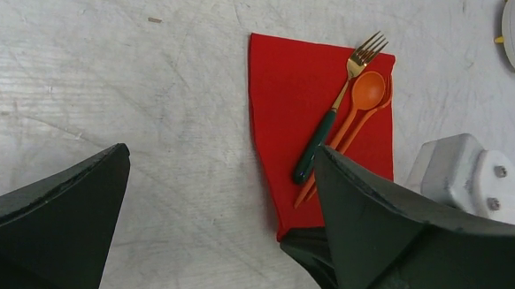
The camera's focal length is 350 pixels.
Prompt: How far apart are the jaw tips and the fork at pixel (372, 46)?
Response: 0.314 m

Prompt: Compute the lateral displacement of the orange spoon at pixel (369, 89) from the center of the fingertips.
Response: right: 0.151 m

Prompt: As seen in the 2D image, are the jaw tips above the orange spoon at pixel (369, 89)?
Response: no

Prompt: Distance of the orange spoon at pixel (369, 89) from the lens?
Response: 0.382 m

